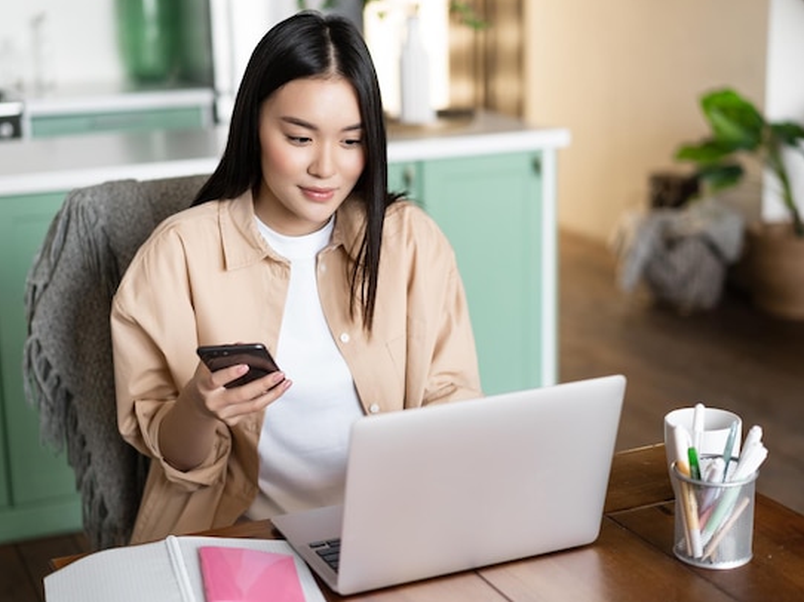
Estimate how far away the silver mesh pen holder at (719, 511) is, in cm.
141.4
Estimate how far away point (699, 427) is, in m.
1.474
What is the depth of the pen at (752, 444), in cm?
141.9
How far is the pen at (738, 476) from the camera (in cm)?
140.6
